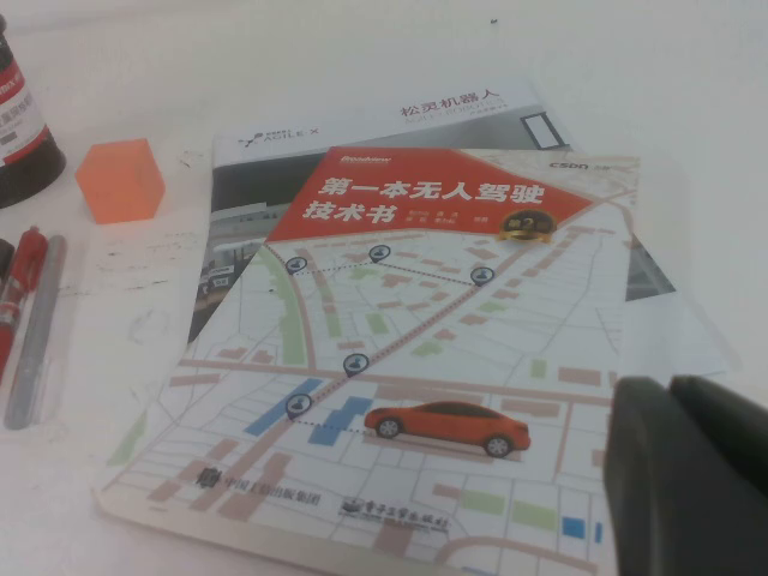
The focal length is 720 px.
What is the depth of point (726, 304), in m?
0.312
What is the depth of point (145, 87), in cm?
59.6
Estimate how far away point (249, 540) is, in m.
0.250
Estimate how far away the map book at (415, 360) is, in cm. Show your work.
Actual size ≈ 17.7 cm
Opposite edges: (190, 347), (615, 373)
Apparent size = √((615 − 190)² + (373 − 347)²) = 426 px
Distance from the camera = focal length × actual size / apparent size = 720 × 17.7 / 426 = 29.9 cm
